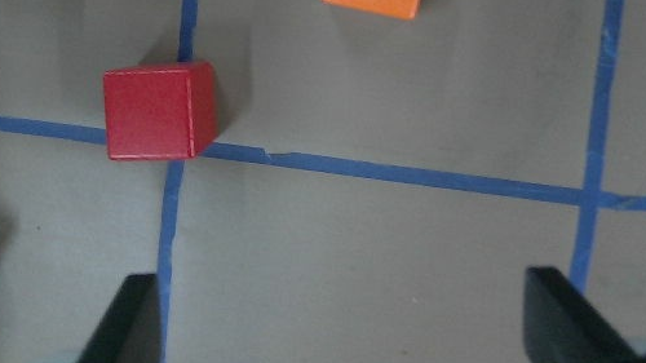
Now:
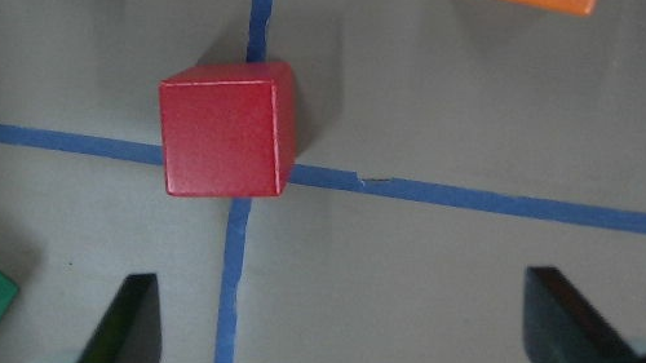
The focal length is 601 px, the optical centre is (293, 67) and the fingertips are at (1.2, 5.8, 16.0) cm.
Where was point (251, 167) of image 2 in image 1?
[172, 136]
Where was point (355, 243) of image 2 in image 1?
[265, 205]
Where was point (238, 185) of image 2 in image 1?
[162, 151]
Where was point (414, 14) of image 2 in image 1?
[304, 23]
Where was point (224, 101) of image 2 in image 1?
[151, 86]
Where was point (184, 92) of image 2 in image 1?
[121, 79]
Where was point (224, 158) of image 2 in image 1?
[151, 130]
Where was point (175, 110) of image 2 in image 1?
[114, 93]
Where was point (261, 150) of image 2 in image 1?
[179, 123]
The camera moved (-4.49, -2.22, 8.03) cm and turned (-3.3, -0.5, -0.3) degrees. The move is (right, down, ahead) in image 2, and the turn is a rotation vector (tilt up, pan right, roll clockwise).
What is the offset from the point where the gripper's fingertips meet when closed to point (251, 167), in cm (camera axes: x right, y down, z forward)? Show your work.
Match in image 1: (172, 136)
Lens distortion: small
Corrected for the turn = (172, 136) rotated by (3.3, 0.5, 0.3) degrees = (178, 100)
Shift in x = 178 - 251 = -73 px
Pixels from centre = 178 - 293 = -115 px
Depth = (focal length * move right - pixels from centre * move ahead) / shift = (601 * (-4.49) - (-115) * 8.03) / (-73) = (-2698.49 - (-923.45)) / (-73) = -1775.04 / (-73) = 24.3 cm
Right of the camera = (x - centre x) * depth / focal length = (251 - 293) * 24.3 / 601 = -1.7 cm
Down from the camera = (y - centre y) * depth / focal length = (167 - 67) * 24.3 / 601 = 4.0 cm
Offset = (right, down, depth) - fingertips = (-1.7, 4.0, 24.3) - (1.2, 5.8, 16.0) = (-2.9, -1.8, 8.3) cm
Would closing now pinch that exact spot? no
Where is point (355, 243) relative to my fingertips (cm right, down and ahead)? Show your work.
Match in image 1: (265, 205)
Lens distortion: small
Corrected for the turn = (265, 205) rotated by (3.3, 0.5, 0.3) degrees = (270, 169)
Shift in x = 270 - 355 = -85 px
Pixels from centre = 270 - 293 = -23 px
Depth = (focal length * move right - pixels from centre * move ahead) / shift = (601 * (-4.49) - (-23) * 8.03) / (-85) = (-2698.49 - (-184.69)) / (-85) = -2513.8 / (-85) = 29.6 cm
Right of the camera = (x - centre x) * depth / focal length = (355 - 293) * 29.6 / 601 = 3.1 cm
Down from the camera = (y - centre y) * depth / focal length = (243 - 67) * 29.6 / 601 = 8.7 cm
Offset = (right, down, depth) - fingertips = (3.1, 8.7, 29.6) - (1.2, 5.8, 16.0) = (1.9, 2.9, 13.6) cm
Would closing now pinch that exact spot? no
